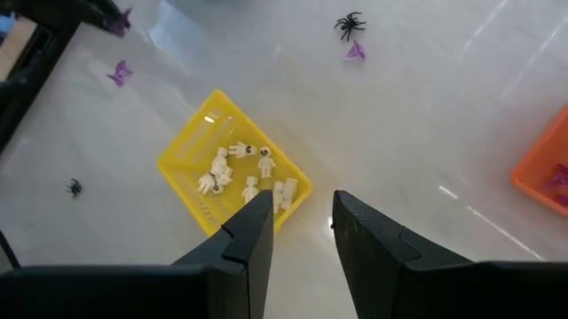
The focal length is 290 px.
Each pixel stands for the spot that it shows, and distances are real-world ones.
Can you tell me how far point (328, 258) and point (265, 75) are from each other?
8.72 inches

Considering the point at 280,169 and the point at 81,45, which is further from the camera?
the point at 81,45

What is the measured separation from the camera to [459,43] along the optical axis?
0.28 metres

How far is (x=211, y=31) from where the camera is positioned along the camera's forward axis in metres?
0.39

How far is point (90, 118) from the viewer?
1.501 ft

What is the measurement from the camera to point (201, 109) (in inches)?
12.10

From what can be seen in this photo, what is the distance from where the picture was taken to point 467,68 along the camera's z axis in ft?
0.90

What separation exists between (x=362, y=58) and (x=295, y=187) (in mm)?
157

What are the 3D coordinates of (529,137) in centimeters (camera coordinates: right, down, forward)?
(21.5, -1.8, 24.8)

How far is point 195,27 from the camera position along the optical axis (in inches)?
15.88

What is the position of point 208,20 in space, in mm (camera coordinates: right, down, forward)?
(-103, -190, 397)

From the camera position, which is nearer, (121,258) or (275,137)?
(275,137)

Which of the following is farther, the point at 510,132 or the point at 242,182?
the point at 242,182

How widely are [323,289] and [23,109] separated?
602mm

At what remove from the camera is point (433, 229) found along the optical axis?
0.871ft

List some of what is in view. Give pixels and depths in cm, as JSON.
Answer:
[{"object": "table", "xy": [302, 217], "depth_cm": 31.2}]

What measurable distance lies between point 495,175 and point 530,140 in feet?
0.13

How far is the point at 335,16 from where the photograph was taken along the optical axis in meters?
0.33
